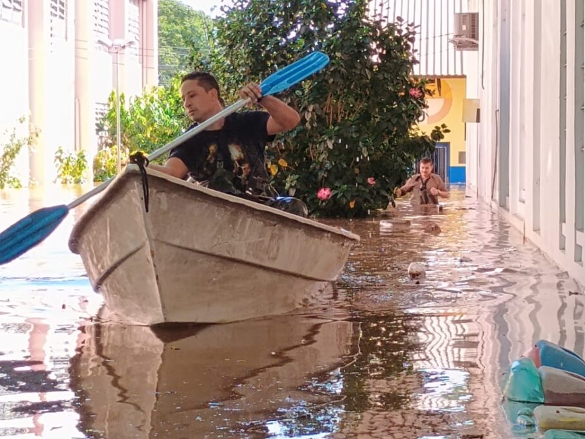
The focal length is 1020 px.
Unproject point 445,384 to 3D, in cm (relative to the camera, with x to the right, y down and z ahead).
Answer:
(65, 70, 431)

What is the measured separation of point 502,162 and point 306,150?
137 inches

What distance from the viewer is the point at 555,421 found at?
3.62m

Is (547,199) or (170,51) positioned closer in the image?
(547,199)

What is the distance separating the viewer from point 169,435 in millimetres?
3508

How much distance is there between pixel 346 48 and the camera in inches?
591

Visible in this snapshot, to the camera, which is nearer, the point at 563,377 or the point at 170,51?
the point at 563,377

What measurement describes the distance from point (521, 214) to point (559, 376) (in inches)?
397

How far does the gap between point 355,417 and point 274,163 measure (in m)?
12.0

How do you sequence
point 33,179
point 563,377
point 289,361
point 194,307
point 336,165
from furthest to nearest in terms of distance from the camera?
point 33,179
point 336,165
point 194,307
point 289,361
point 563,377

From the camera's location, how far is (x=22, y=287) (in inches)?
315

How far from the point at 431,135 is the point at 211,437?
1363 centimetres

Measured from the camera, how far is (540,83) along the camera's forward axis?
37.2ft

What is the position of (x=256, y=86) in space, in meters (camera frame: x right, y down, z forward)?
(-0.23, -0.85, 6.52)

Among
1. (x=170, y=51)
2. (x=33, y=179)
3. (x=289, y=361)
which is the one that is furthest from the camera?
(x=170, y=51)

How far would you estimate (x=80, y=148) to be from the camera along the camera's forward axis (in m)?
35.3

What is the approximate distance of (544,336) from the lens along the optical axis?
5612mm

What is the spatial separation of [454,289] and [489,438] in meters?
4.25

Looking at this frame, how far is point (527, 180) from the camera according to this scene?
12115mm

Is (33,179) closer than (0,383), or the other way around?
(0,383)

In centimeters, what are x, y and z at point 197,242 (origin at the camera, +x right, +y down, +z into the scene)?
(-56, 14, 596)

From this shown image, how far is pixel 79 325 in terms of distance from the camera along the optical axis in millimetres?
6256

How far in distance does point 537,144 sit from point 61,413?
8679 millimetres
